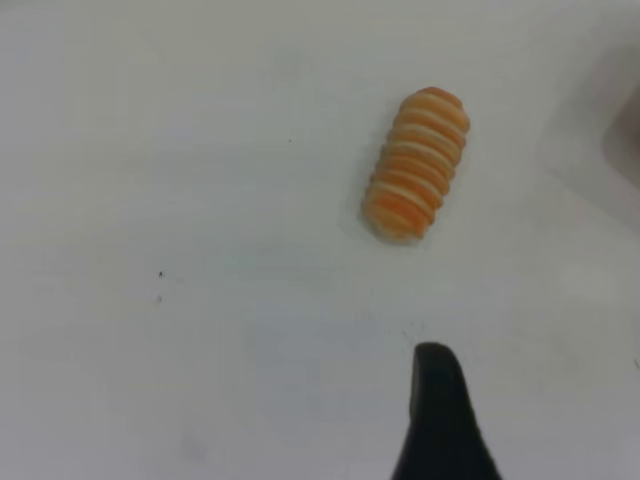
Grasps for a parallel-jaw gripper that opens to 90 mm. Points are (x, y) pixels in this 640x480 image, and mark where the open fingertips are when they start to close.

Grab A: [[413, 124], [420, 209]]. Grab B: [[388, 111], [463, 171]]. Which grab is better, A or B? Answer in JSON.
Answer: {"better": "B", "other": "too_narrow"}

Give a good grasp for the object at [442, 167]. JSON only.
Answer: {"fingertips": [[369, 148], [464, 183]]}

